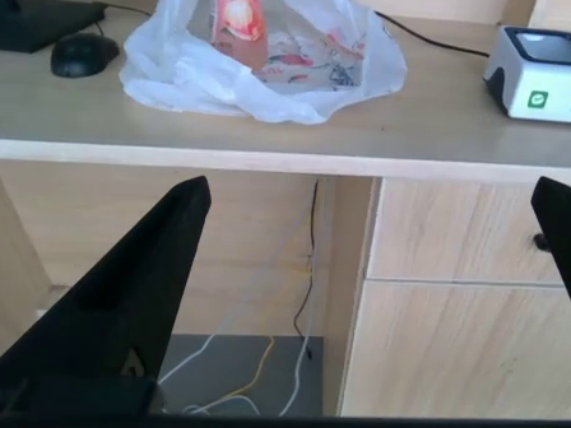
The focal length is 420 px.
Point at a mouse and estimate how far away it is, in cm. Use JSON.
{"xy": [84, 51], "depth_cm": 44.2}
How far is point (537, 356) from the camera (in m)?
0.52
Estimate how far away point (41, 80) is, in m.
0.42
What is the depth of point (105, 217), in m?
0.97
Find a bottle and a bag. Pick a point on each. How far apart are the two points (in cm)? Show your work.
Bottle: at (240, 26), depth ≈ 44.3 cm
Bag: at (337, 65), depth ≈ 49.9 cm
Gap across the image ≈ 10.5 cm
Depth gap = 49.9 − 44.3 = 5.6 cm
Total distance = √(gap across the image² + depth gap²) = √(10.5² + 5.6²) = 11.9 cm
